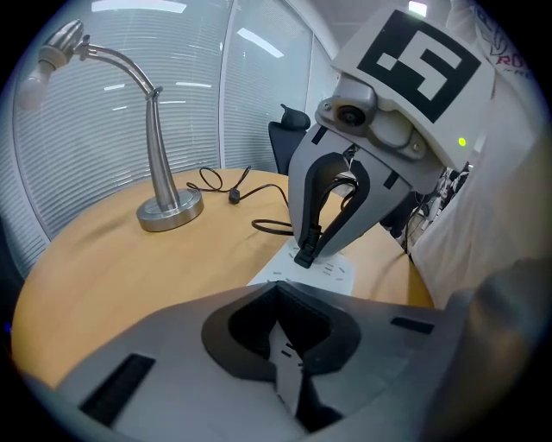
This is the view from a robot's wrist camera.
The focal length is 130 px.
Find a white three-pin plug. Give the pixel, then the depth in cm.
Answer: Not visible
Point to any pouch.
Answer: Pouch not visible
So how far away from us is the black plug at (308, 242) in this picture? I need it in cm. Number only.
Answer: 11.9
